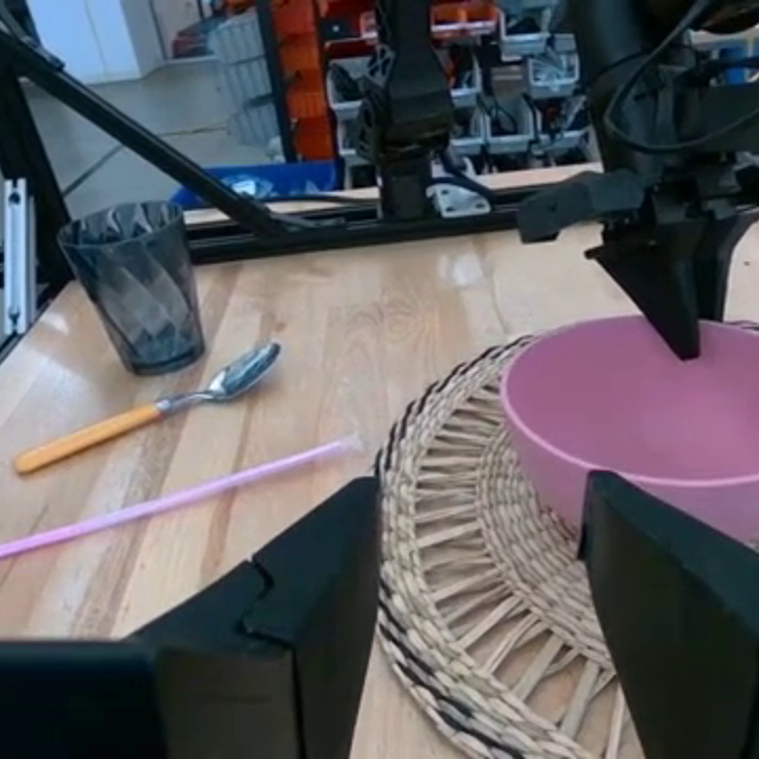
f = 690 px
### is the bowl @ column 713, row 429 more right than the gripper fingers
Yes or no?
Yes

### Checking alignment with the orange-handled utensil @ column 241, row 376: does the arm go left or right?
Left

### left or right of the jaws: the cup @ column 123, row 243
Left

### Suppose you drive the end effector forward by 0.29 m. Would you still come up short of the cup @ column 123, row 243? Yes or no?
Yes

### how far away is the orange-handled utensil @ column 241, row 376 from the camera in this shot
About 0.490 m

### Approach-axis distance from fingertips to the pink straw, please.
About 0.276 m

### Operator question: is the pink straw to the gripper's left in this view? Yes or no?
Yes

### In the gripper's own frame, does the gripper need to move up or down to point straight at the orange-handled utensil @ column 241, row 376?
Down

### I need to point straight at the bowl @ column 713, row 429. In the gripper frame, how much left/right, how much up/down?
Right by 0.148 m, then down by 0.093 m

